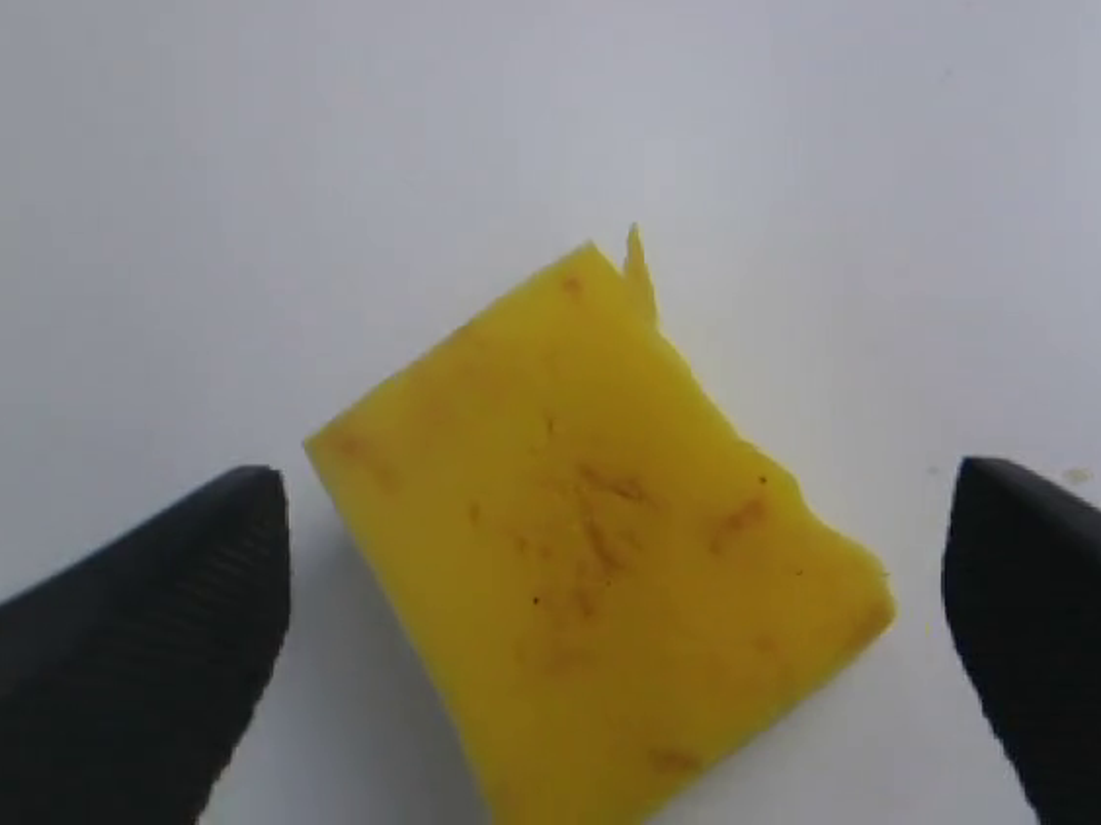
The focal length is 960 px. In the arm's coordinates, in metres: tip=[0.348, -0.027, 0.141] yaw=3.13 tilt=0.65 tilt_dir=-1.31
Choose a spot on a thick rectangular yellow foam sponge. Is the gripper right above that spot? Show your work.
Thick rectangular yellow foam sponge: pixel (619, 589)
Going straight down, the gripper lands at: (708, 571)
Offset right in the picture ≈ -0.020 m
Offset up in the picture ≈ -0.003 m
Picture right, in the arm's axes = (cos(yaw), sin(yaw)) = (cos(3.13), sin(3.13)) = (-1.000, 0.012)
Picture up, in the arm's axes = (-sin(yaw), cos(yaw)) = (-0.012, -1.000)
Move = offset right * picture right + offset up * picture up = -0.020 * (-1.000, 0.012) + (-0.003) * (-0.012, -1.000) = (0.020, 0.003) m
New position = tip + move = (0.348, -0.027) + (0.020, 0.003) = (0.368, -0.024) m
Length of the move = sqrt(0.020^2 + 0.003^2) = 0.02022 m
Lined up (within 0.02 m)? 0.02022 >= 0.02, so no
